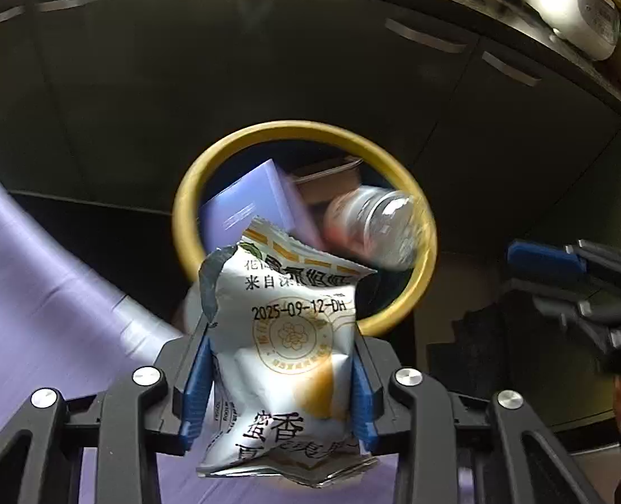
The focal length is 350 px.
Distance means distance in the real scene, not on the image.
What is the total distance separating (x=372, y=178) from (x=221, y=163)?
15.9 cm

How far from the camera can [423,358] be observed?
0.917 metres

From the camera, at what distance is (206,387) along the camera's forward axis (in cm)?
9.0

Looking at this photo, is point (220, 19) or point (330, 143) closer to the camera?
point (330, 143)

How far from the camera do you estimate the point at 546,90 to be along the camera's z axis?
0.511 m

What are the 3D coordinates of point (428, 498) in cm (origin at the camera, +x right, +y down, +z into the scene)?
(2.1, 4.2, 4.6)

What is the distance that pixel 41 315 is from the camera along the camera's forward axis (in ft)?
0.512

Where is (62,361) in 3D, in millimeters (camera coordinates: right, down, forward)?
(-135, 64, 150)

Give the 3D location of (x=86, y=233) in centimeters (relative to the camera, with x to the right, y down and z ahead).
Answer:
(-65.3, -4.4, 86.6)

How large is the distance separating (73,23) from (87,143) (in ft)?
1.093

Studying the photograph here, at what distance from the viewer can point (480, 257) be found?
3.556 ft

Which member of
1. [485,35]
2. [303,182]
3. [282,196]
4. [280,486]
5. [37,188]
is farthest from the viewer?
[37,188]

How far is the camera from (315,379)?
0.088m

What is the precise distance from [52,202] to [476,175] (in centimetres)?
122.4

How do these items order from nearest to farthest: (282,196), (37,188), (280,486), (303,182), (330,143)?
(280,486) → (282,196) → (303,182) → (330,143) → (37,188)

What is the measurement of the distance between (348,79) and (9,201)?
539 millimetres

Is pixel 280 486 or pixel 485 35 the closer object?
pixel 280 486

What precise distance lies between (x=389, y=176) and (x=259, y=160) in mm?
137

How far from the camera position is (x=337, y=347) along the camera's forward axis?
9.2 cm

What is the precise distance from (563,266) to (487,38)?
46.4cm

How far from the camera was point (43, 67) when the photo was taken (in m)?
0.476

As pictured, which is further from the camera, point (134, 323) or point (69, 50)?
point (69, 50)

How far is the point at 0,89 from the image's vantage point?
19.59 inches
